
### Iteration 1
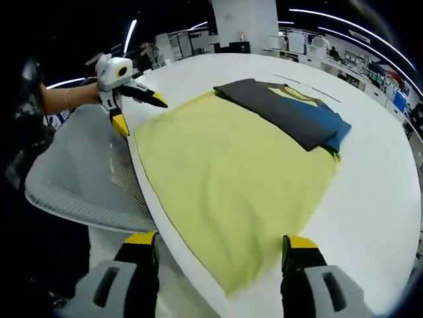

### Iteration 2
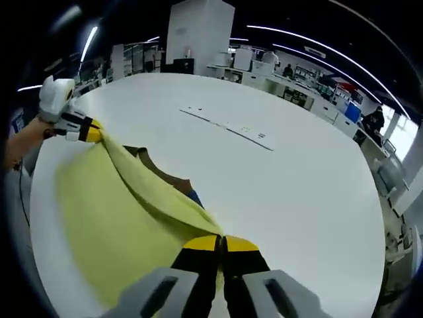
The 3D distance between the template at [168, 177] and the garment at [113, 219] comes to 10.0 centimetres.
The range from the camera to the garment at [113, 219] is 12.2 centimetres.
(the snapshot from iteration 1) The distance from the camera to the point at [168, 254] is 13.3 centimetres.
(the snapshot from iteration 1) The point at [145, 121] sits 31.1 centimetres from the camera.
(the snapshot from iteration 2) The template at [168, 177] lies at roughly 19.7 centimetres from the camera.
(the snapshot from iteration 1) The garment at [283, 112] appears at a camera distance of 24.2 centimetres.
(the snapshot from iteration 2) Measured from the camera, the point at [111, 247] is 10.1 centimetres away.
